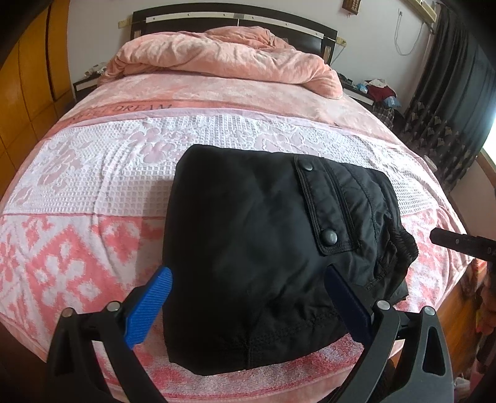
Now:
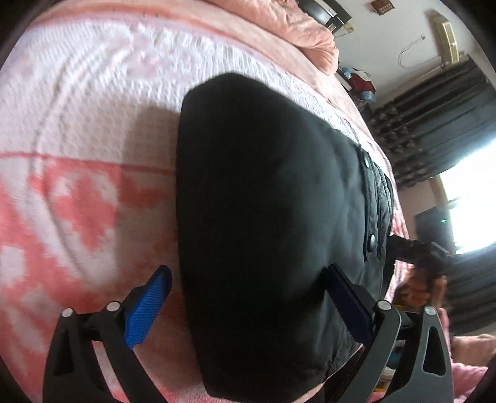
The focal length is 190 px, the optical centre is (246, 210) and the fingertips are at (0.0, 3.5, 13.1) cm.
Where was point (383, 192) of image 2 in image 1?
[354, 185]
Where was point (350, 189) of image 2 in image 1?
[274, 194]
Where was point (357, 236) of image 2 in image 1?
[291, 231]
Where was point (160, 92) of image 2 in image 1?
[165, 169]
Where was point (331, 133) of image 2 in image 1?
[253, 159]
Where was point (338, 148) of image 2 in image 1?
[262, 167]
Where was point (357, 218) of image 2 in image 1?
[286, 215]
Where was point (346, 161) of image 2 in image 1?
[270, 174]
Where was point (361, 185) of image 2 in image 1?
[297, 187]
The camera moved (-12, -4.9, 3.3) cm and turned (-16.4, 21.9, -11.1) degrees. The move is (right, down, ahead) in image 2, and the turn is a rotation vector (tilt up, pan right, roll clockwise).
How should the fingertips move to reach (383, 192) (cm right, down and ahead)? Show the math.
In image 1: (354, 185)
Lens distortion: too large to triangulate
Depth by eye: about 19.0 cm
Right of the camera: about 17.0 cm
Down from the camera: about -2.2 cm
From the fingertips = (right, down, depth) - fingertips = (17.0, -2.2, 19.0) - (0.0, 3.5, 13.1) = (17.0, -5.7, 5.9) cm
Between the fingers? no
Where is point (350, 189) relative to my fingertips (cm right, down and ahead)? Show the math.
In image 1: (274, 194)
Lens distortion: too large to triangulate
Depth by eye: about 13.9 cm
Right of the camera: about 8.5 cm
Down from the camera: about -1.7 cm
From the fingertips = (right, down, depth) - fingertips = (8.5, -1.7, 13.9) - (0.0, 3.5, 13.1) = (8.5, -5.2, 0.8) cm
Between the fingers? no
